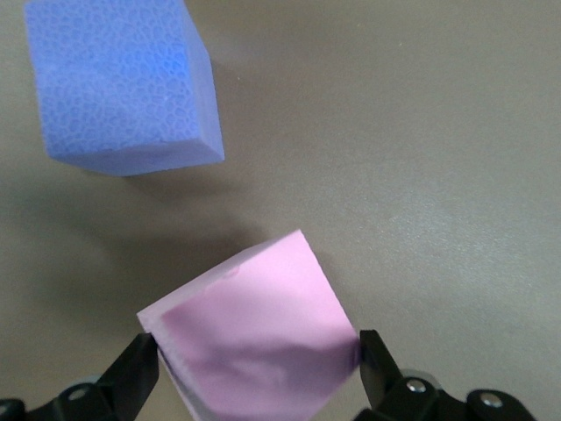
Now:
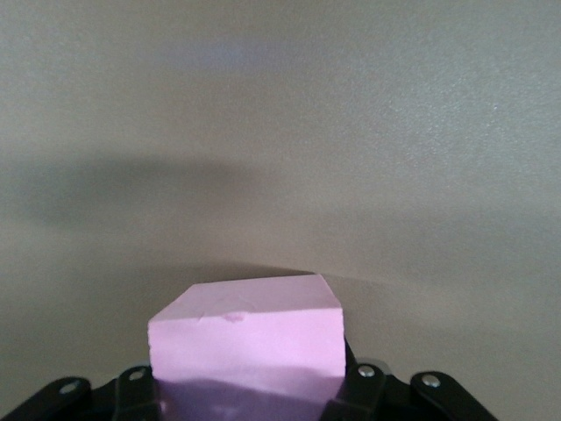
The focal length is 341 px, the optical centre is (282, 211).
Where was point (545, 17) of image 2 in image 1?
[418, 353]
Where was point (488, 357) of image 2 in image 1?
out of view
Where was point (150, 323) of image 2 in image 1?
moved
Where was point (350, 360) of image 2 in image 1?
on the gripper
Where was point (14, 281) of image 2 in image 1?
out of view
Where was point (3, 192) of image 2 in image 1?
out of view
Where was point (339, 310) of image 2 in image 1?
moved
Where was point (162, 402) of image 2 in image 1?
on the gripper
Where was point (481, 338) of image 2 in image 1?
out of view
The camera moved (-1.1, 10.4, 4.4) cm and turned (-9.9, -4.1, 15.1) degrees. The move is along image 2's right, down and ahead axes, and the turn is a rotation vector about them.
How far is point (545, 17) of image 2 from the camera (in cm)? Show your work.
Same point in image 1: (418, 353)
Lens distortion: small
Corrected for the turn = (418, 353) rotated by (9.9, 4.1, -15.1) degrees = (465, 250)
Parallax in y = 250 - 17 = 233 px
Pixels from centre = 250 - 211 = 39 px
Depth = (focal length × move down - pixels from centre × move ahead) / parallax = (341 × 10.4 - 39 × 4.4) / 233 = (3546.4 - 171.6) / 233 = 3374.8 / 233 = 14.5 cm
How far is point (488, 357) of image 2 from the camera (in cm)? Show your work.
Same point in image 1: out of view, so can't triangulate
Depth ≈ 17.1 cm
